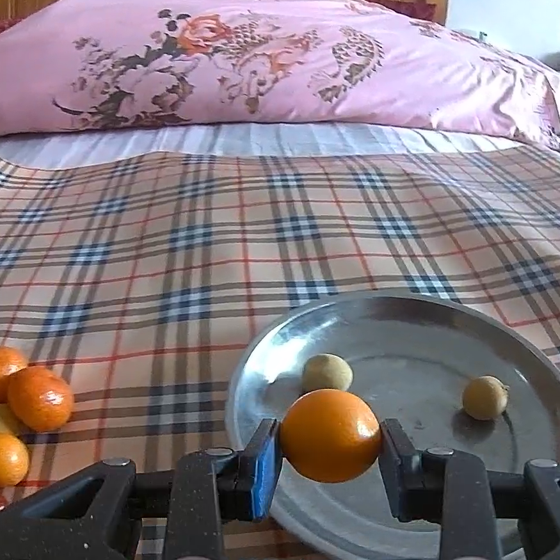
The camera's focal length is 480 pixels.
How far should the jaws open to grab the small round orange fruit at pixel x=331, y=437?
3.0 cm
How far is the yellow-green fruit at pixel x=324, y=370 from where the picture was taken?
28.3 cm
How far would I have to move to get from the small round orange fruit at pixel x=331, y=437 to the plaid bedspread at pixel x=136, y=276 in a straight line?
31.0 cm
